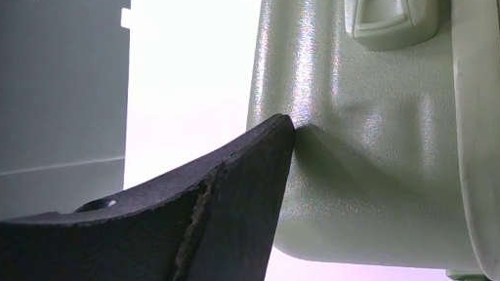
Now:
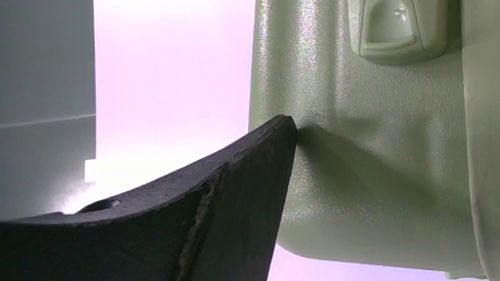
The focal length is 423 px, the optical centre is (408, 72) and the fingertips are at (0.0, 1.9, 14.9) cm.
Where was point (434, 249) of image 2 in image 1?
[428, 240]
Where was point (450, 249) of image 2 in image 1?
[445, 240]
